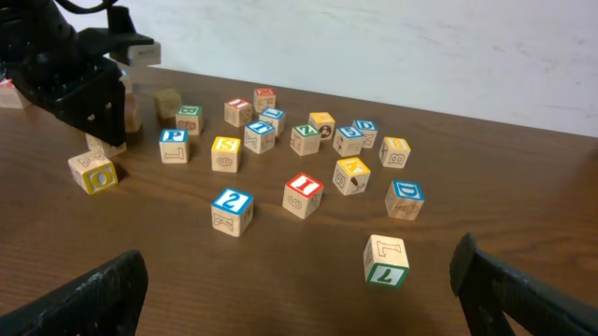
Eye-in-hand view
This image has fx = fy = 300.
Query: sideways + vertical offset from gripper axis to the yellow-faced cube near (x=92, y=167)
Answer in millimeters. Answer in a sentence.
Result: Move the gripper 201 millimetres left and 52 millimetres down.
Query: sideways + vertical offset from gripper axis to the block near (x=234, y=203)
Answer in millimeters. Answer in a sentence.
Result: To center the block near (x=234, y=203) on the tool axis, the gripper moves 58 millimetres left and 76 millimetres down.
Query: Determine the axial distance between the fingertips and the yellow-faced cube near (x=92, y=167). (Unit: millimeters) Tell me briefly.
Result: 195 millimetres more.
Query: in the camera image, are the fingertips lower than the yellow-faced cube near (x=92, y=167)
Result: Yes.
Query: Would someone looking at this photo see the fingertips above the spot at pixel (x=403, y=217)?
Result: No.
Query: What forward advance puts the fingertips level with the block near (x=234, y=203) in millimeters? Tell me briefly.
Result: Roughly 168 millimetres ahead of the tips.
